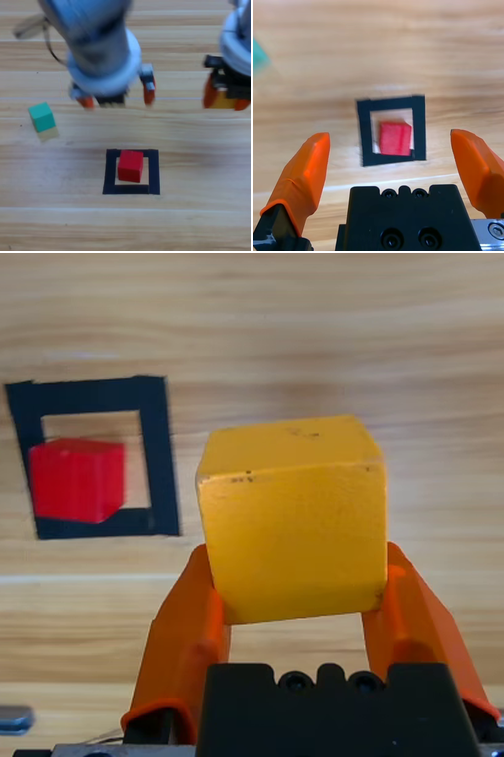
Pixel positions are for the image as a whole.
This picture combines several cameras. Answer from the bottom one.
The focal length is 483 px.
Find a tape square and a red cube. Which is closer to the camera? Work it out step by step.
Tape square: at (157, 459), depth ≈ 30.5 cm
Red cube: at (76, 477), depth ≈ 26.5 cm
Comparison: 26.5 < 30.5
Answer: red cube
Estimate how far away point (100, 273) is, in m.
0.270
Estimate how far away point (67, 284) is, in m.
0.273
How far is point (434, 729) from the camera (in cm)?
7.1
